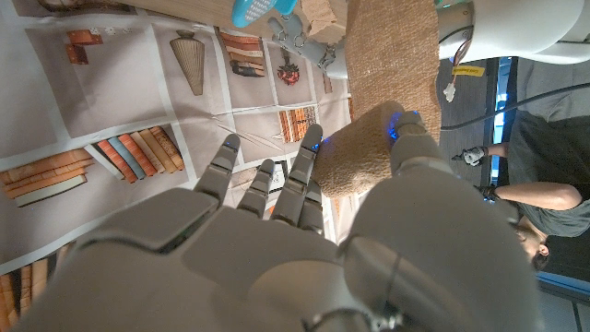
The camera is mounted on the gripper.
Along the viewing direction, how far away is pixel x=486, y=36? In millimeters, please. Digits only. 243
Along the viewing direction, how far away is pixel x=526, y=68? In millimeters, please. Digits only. 1076
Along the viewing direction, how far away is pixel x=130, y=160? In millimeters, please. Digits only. 458
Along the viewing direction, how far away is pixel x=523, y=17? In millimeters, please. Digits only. 226
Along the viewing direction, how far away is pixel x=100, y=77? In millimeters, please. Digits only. 405
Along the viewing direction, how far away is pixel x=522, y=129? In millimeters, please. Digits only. 1190
